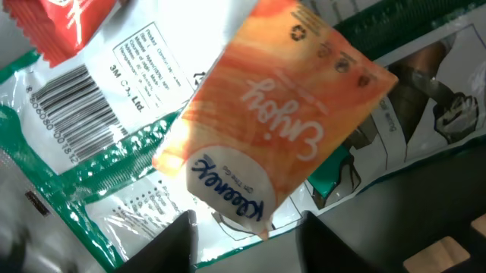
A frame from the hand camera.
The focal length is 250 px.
left/right distance from the fingertips to the red snack bag at column 59, row 23
Measure in cm. Tell me briefly.
About 6.6 cm left.

How much further along its pointing direction must the tool tip go to reach the level of the red snack bag at column 59, row 23 (cm)? Tell me briefly.
2.6 cm more.

